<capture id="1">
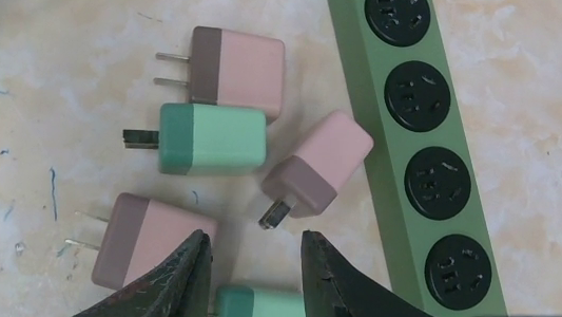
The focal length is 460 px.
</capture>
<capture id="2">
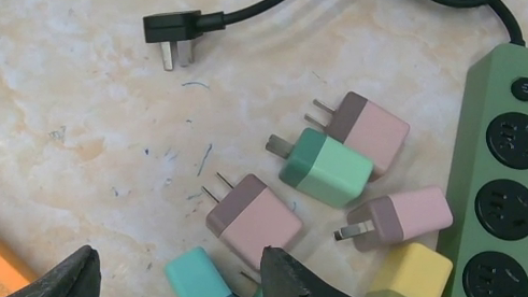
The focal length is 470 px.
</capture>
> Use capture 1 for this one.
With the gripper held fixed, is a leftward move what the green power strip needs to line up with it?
Yes
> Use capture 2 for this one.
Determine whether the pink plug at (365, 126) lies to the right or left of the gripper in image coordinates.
right
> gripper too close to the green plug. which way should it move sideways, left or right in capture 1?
right
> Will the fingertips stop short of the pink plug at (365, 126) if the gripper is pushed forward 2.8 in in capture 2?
Yes
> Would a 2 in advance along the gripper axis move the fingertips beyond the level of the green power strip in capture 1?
No
